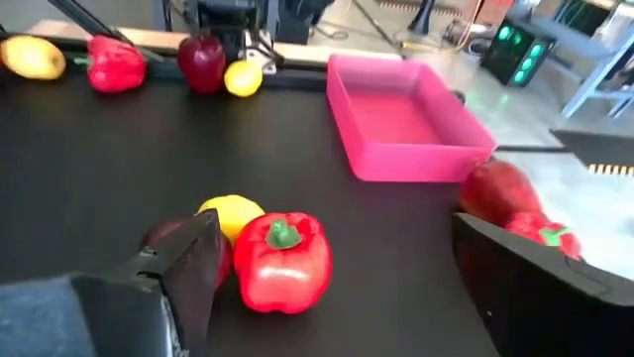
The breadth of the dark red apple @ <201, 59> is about 67 mm.
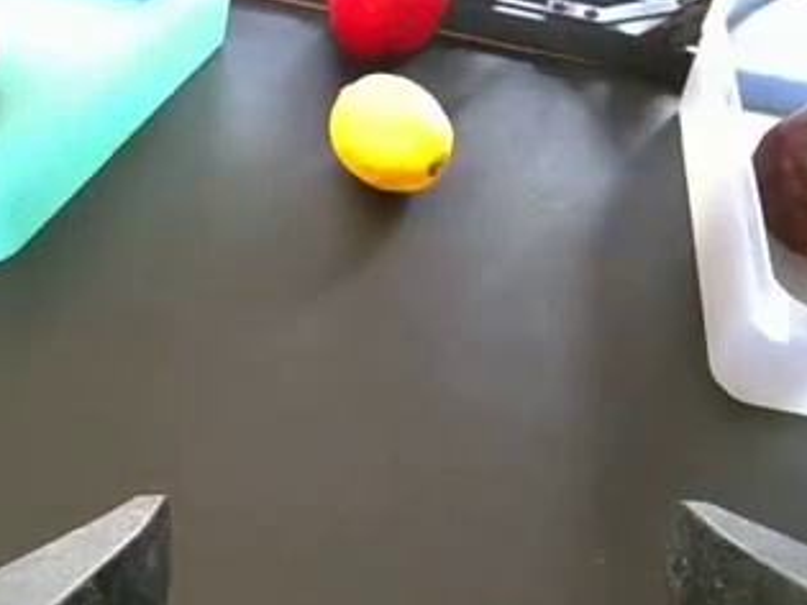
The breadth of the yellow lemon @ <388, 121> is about 60 mm.
